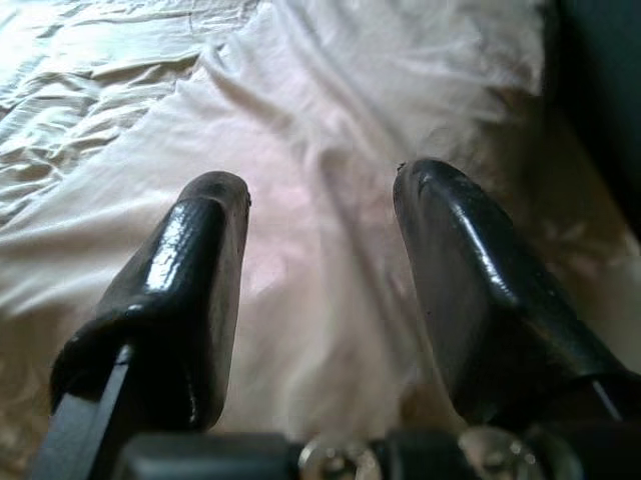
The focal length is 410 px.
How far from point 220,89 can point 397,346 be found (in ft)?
1.019

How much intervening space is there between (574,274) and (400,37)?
10.33 inches

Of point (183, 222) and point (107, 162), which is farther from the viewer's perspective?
point (107, 162)

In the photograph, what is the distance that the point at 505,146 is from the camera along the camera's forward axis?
0.288 metres

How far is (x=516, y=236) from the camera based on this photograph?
6.5 cm

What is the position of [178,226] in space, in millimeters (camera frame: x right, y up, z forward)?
(-23, 2, 67)

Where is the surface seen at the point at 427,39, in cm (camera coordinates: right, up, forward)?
(10.0, 17.8, 36.4)

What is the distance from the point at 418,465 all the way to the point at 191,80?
43.4cm

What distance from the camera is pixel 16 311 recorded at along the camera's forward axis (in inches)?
10.06

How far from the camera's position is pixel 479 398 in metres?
0.066

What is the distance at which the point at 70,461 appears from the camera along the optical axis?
5.1cm

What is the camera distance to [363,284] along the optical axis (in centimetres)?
18.8

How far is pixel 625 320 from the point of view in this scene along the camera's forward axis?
311 mm

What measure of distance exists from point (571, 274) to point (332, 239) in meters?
0.247

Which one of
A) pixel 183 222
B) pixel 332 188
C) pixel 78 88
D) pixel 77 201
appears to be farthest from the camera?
pixel 78 88

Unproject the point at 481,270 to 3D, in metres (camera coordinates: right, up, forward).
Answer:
(0.024, -0.005, 0.060)

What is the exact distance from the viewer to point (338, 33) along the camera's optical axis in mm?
406

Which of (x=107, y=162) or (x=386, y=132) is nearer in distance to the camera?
(x=386, y=132)

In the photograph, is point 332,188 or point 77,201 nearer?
point 332,188

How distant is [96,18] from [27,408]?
780mm

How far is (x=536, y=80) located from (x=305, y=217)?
24.4 centimetres

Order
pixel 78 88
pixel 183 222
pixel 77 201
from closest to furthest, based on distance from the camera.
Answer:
pixel 183 222
pixel 77 201
pixel 78 88

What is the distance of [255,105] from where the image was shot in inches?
13.69
